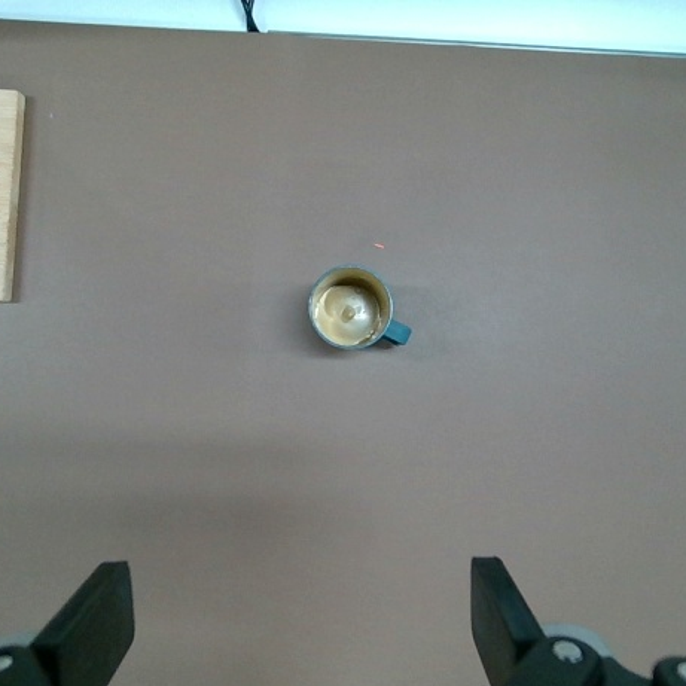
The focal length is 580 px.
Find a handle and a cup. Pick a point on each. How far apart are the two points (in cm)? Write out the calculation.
Handle: pixel (398, 334), depth ≈ 63.2 cm
Cup: pixel (351, 301), depth ≈ 65.0 cm
Gap across the image ≈ 6.3 cm
Depth gap = 65.0 - 63.2 = 1.8 cm
Straight-line distance = sqrt(gap across the image^2 + depth gap^2) = sqrt(6.3^2 + 1.8^2) = 6.6 cm
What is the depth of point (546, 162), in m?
0.66
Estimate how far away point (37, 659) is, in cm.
11.0
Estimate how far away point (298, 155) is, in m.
0.66
